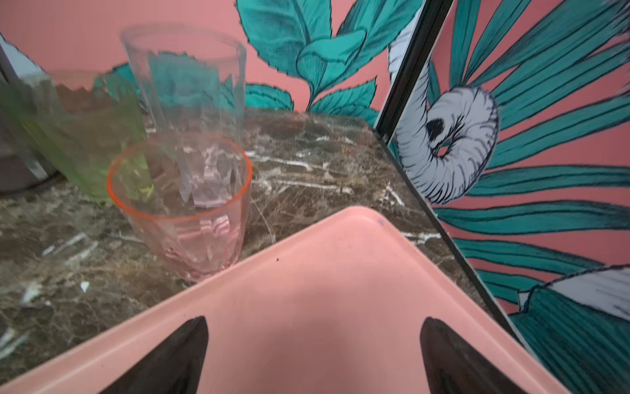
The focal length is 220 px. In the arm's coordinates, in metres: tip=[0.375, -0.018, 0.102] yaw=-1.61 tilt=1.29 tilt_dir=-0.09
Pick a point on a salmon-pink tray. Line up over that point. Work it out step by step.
Salmon-pink tray: at (338, 312)
Going straight down, the gripper lands at: (288, 381)
Gap right in the image ≈ 0.040 m
Gap up in the image ≈ 0.047 m
Image right, in the arm's axes = (cos(yaw), sin(yaw)) = (cos(-1.61), sin(-1.61)) = (-0.039, -0.999)
Image up, in the arm's axes = (-sin(yaw), cos(yaw)) = (0.999, -0.039)
Move = gap right × image right + gap up × image up = 0.040 × (-0.039, -0.999) + 0.047 × (0.999, -0.039) = (0.045, -0.042) m
New position = tip + move = (0.375, -0.018) + (0.045, -0.042) = (0.420, -0.060) m
Length of the move = √(0.045² + (-0.042)²) = 0.062 m
Lined up before moving (within 0.02 m)? 0.062 ≥ 0.02, so no
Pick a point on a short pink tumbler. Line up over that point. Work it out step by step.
Short pink tumbler: at (180, 179)
Going straight down, the gripper lands at: (288, 381)
Gap right in the image ≈ -0.106 m
Gap up in the image ≈ 0.118 m
Image right, in the arm's axes = (cos(yaw), sin(yaw)) = (cos(-1.61), sin(-1.61)) = (-0.039, -0.999)
Image up, in the arm's axes = (-sin(yaw), cos(yaw)) = (0.999, -0.039)
Move = gap right × image right + gap up × image up = -0.106 × (-0.039, -0.999) + 0.118 × (0.999, -0.039) = (0.122, 0.101) m
New position = tip + move = (0.375, -0.018) + (0.122, 0.101) = (0.497, 0.083) m
Length of the move = √(0.122² + 0.101²) = 0.158 m
Lined up before moving (within 0.02 m)? 0.158 ≥ 0.02, so no
